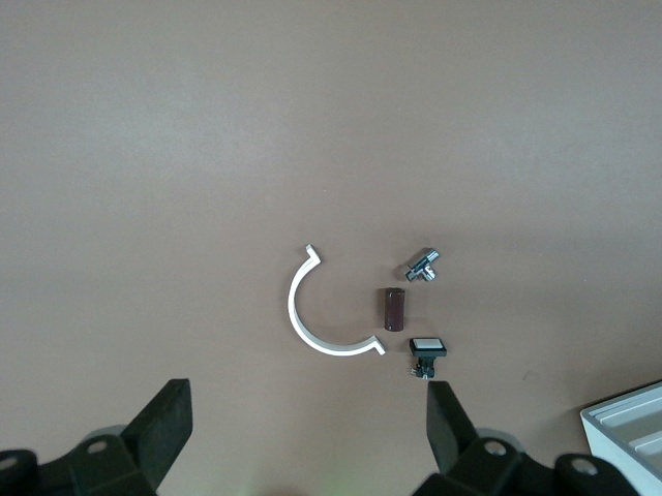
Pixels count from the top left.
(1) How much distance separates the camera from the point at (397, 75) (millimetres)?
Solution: 556 millimeters.
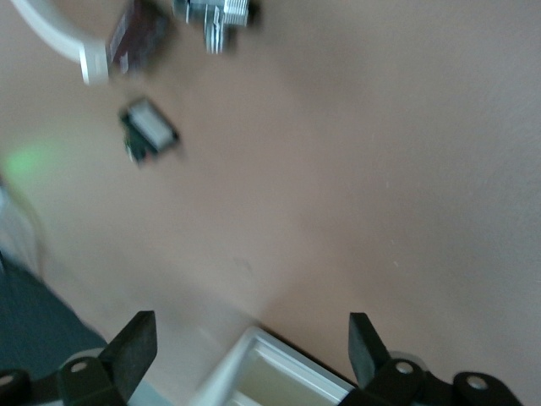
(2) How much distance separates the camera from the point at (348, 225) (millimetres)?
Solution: 305 millimeters.
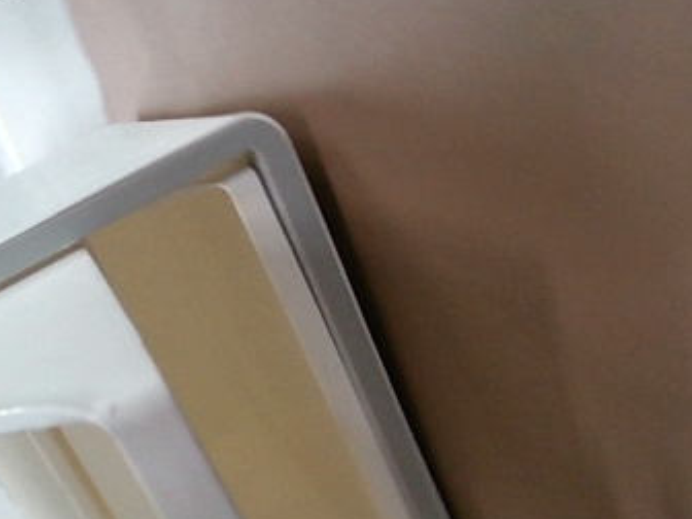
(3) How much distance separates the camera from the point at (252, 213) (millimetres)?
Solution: 290 millimeters.
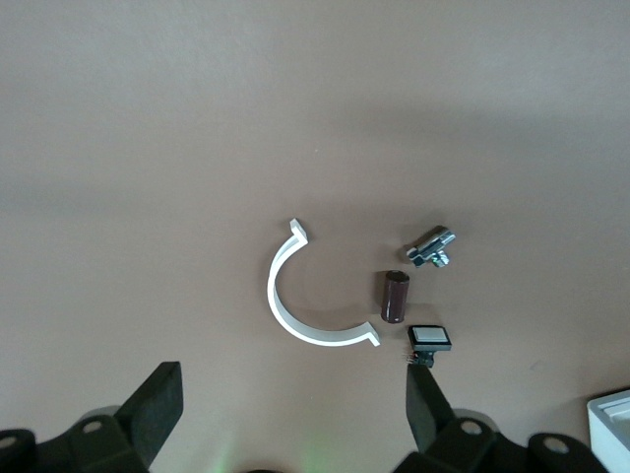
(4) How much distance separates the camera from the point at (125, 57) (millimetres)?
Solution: 376 millimeters.
